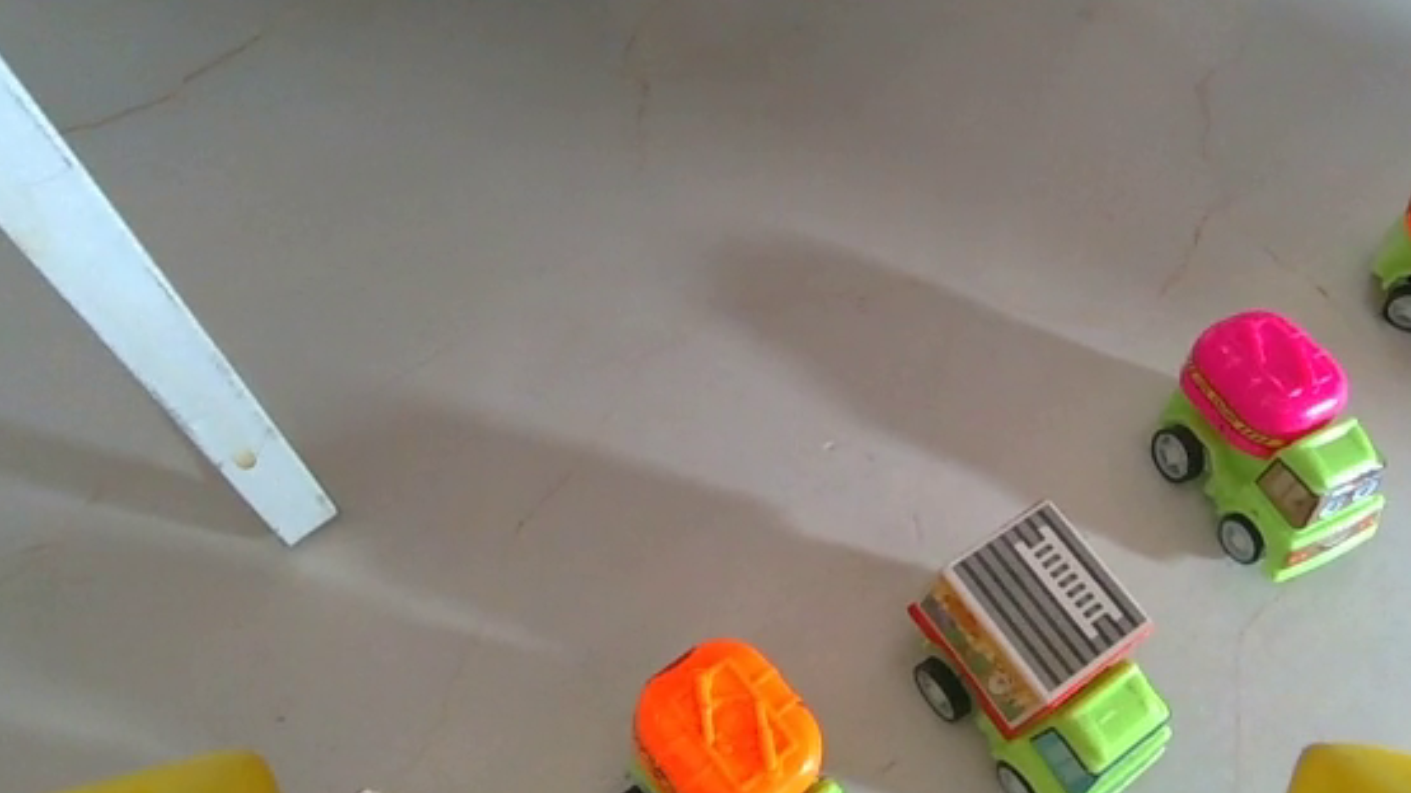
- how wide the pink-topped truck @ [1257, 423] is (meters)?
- Around 0.036 m across.
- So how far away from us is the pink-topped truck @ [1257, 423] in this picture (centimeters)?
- Approximately 20.2 cm.
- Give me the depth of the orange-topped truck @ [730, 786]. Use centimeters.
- Roughly 15.3 cm.
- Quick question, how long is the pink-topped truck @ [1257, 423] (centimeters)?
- It comes to about 5.3 cm.
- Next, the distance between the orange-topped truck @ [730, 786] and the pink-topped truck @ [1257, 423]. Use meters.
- Close to 0.129 m.
